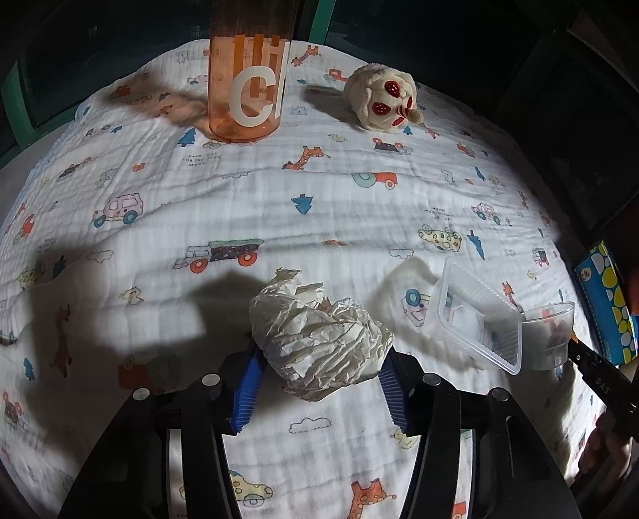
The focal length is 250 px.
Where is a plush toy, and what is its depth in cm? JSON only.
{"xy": [382, 100], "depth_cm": 21.6}
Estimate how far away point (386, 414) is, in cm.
12.2
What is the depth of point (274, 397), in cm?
11.5
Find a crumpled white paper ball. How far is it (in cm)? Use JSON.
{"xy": [320, 335], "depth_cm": 8.9}
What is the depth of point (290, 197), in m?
0.180
